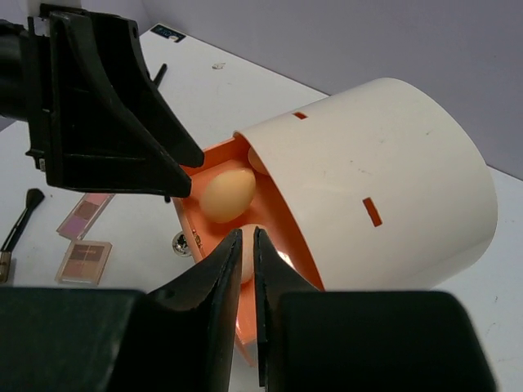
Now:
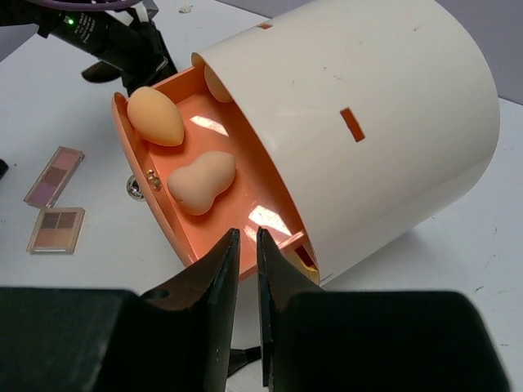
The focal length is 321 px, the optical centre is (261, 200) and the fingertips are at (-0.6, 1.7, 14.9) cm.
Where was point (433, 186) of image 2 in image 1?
[438, 264]
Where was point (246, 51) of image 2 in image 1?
[285, 138]
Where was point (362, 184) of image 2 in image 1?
[377, 261]
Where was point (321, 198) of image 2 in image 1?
[342, 271]
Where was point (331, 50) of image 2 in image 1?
[357, 145]
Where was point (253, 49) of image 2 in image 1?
[291, 137]
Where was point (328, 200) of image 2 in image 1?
[347, 273]
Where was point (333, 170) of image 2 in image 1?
[354, 249]
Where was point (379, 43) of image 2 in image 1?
[397, 143]
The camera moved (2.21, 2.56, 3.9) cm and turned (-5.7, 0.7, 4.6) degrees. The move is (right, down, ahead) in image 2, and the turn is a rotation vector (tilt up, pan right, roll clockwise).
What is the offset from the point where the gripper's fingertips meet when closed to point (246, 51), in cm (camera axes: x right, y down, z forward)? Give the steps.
Same point in image 1: (285, 138)
Lens distortion: small
Corrected for the turn = (285, 138) rotated by (5.7, -0.7, -4.6) degrees = (275, 103)
Disparity in y = 103 - 51 = 52 px
Pixels from centre = 103 - 200 = -97 px
Depth = (focal length * move down - pixels from centre * move ahead) / disparity = (321 * 2.56 - (-97) * 3.9) / 52 = (821.76 - (-378.3)) / 52 = 1200.06 / 52 = 23.1 cm
Right of the camera ≈ -1.1 cm
Down from the camera ≈ -10.9 cm
From the fingertips = (right, down, depth) - fingertips = (-1.1, -10.9, 23.1) - (-0.6, 1.7, 14.9) = (-0.5, -12.6, 8.2) cm
Between the fingers? no
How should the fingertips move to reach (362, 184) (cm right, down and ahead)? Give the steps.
Same point in image 1: (377, 261)
Lens distortion: small
Corrected for the turn = (377, 261) rotated by (5.7, -0.7, -4.6) degrees = (374, 219)
Disparity in y = 219 - 184 = 35 px
Pixels from centre = 219 - 200 = 19 px
Depth = (focal length * move down - pixels from centre * move ahead) / disparity = (321 * 2.56 - 19 * 3.9) / 35 = (821.76 - 74.1) / 35 = 747.66 / 35 = 21.4 cm
Right of the camera = (x - centre x) * depth / focal length = (362 - 261) * 21.4 / 321 = 6.7 cm
Down from the camera = (y - centre y) * depth / focal length = (184 - 200) * 21.4 / 321 = -1.1 cm
From the fingertips = (right, down, depth) - fingertips = (6.7, -1.1, 21.4) - (-0.6, 1.7, 14.9) = (7.3, -2.8, 6.5) cm
Between the fingers? no
